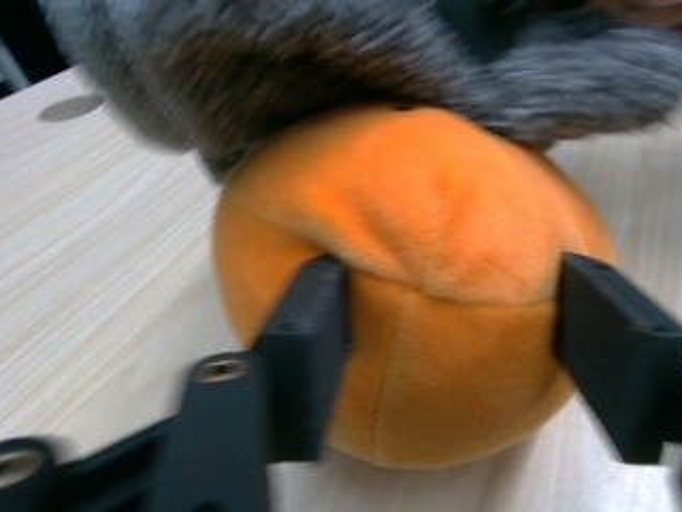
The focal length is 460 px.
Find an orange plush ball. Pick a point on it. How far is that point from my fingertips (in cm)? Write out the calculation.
Where the fingertips would meet: pixel (450, 286), depth ≈ 11.4 cm
Orange plush ball: pixel (386, 186), depth ≈ 8.9 cm
Forward = object depth − fingertip depth = 8.9 − 11.4 = -2.5 cm
Right of the fingertips ≈ -1.4 cm
Down from the fingertips ≈ -2.1 cm
Total distance = √(forward² + right² + down²) = √((-2.5)² + (-1.4)² + (-2.1)²) = 3.6 cm
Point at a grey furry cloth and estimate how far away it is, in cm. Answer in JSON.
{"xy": [214, 69], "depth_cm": 10.9}
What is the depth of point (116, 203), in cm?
28.3
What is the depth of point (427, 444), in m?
0.10
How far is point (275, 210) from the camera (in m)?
0.10
